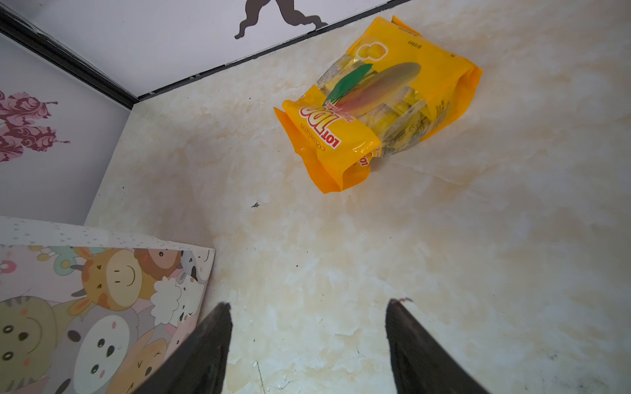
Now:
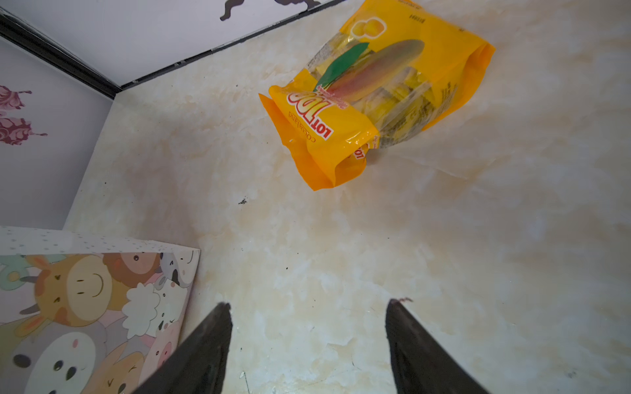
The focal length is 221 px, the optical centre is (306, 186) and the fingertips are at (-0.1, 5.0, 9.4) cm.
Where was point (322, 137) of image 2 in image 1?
[331, 146]
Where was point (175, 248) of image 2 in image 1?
[192, 248]
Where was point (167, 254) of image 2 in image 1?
[187, 252]
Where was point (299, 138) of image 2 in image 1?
[310, 147]
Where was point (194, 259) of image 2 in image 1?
[210, 258]
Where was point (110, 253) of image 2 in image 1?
[140, 249]
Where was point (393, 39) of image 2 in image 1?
[393, 61]
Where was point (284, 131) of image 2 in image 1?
[296, 141]
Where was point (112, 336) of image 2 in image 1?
[142, 322]
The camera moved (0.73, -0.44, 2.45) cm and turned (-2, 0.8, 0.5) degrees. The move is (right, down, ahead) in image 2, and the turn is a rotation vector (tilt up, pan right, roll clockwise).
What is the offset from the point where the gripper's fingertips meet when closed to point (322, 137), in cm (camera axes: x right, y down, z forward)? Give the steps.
Same point in image 1: (331, 146)
Lens distortion: small
Corrected for the turn = (331, 146) rotated by (2, -0.8, -0.5) degrees = (328, 138)
Parallax in x = 328 - 322 = 6 px, too small to triangulate
Depth by eye ≈ 19.8 cm
Right of the camera ≈ 1.5 cm
Down from the camera ≈ -4.2 cm
Offset = (right, down, depth) - fingertips = (1.5, -4.2, 19.8) - (-0.1, 5.0, 9.4) = (1.6, -9.2, 10.4) cm
Would closing now pinch that exact spot? no
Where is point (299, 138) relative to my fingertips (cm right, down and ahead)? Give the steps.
Same point in image 1: (310, 147)
Lens distortion: small
Corrected for the turn = (310, 147) rotated by (2, -0.8, -0.5) degrees = (307, 139)
Parallax in x = 307 - 299 = 8 px, too small to triangulate
Depth by eye ≈ 21.9 cm
Right of the camera ≈ -0.6 cm
Down from the camera ≈ -4.5 cm
Offset = (right, down, depth) - fingertips = (-0.6, -4.5, 21.9) - (-0.1, 5.0, 9.4) = (-0.5, -9.5, 12.5) cm
Would closing now pinch that exact spot? no
